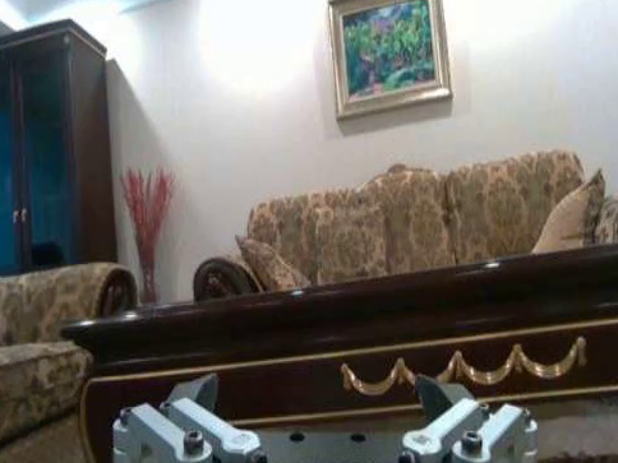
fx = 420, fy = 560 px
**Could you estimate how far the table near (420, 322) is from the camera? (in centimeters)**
81.1 centimeters

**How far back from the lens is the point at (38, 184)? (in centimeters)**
288.1 centimeters

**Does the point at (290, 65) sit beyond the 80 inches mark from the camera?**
yes

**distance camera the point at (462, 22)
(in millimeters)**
2870 millimeters

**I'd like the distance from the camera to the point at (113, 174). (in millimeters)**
3194 millimeters

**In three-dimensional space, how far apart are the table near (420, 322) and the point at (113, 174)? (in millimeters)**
2995 millimeters

